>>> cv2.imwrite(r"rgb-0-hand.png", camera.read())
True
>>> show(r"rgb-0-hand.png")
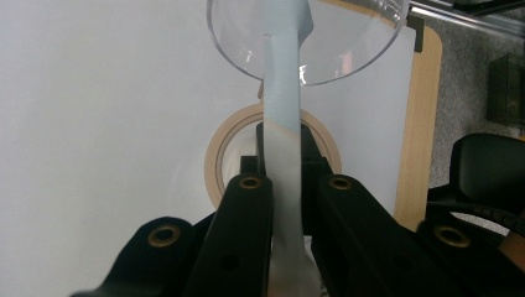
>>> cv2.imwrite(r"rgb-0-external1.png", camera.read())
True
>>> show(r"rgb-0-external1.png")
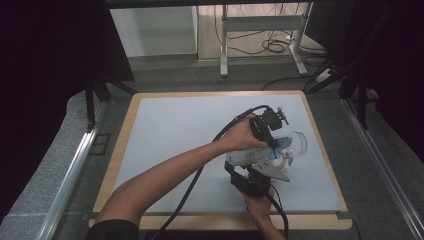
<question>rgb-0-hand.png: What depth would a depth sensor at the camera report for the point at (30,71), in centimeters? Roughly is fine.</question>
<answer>24</answer>
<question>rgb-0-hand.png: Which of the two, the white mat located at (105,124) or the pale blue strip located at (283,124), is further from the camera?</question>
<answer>white mat</answer>
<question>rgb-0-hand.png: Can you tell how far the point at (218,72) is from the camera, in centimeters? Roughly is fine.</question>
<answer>26</answer>
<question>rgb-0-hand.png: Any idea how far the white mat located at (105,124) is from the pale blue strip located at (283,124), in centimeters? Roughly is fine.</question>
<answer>21</answer>
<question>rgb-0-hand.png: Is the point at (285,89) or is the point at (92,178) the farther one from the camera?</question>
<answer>point at (92,178)</answer>
